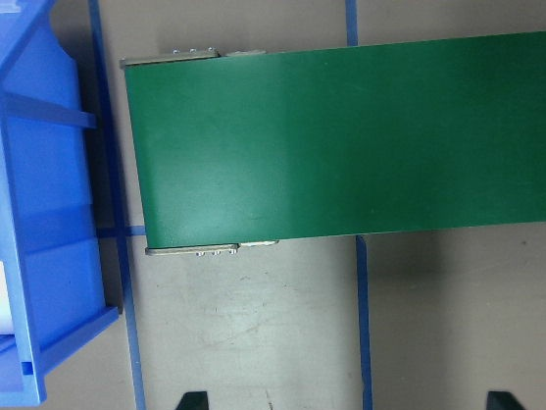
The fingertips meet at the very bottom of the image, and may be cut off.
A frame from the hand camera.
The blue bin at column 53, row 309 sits 0.312 m from the gripper's fingertips.
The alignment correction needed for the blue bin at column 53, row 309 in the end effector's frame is 0.230 m left and 0.026 m down.
